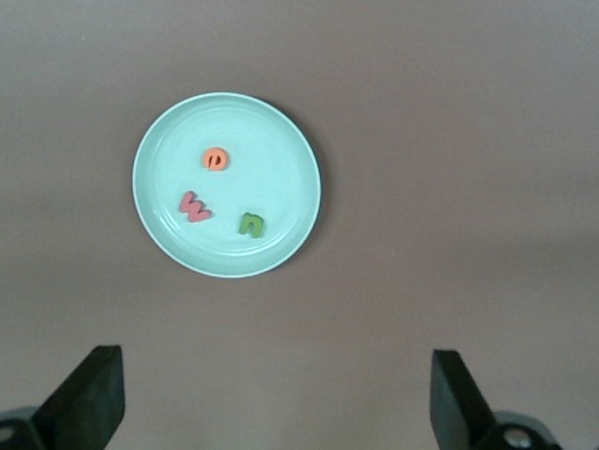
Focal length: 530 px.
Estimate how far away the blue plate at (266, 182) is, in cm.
56.1
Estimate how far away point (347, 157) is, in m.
0.550
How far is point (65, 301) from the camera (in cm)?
61.5
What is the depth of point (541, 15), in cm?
50.5
